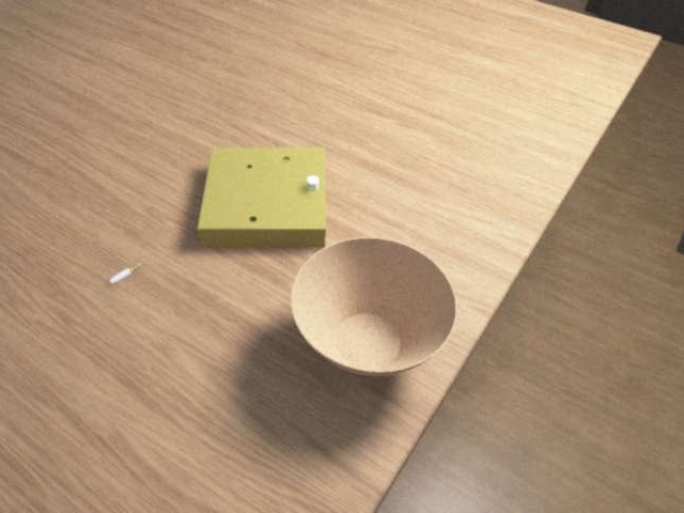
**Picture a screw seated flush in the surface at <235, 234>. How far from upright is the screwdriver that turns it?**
89°.

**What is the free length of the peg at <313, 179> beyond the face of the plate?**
11 mm.

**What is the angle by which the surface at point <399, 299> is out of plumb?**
35°.

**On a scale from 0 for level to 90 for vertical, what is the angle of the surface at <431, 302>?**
60°.

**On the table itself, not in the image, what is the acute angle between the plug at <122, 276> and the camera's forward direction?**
42°.

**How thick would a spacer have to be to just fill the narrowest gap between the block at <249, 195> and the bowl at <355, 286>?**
67 mm.

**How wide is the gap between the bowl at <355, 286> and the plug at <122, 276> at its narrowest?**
189 mm.

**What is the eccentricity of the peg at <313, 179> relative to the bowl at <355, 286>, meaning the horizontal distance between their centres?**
190 mm.

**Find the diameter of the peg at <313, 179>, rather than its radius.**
12 mm.

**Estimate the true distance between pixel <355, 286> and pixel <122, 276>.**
237 mm.

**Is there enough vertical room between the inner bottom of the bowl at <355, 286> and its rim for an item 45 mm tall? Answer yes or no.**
Yes.

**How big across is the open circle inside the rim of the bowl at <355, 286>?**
138 mm.

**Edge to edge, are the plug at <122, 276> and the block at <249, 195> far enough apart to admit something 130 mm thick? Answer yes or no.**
No.

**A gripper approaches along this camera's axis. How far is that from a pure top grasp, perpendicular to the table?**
41°.

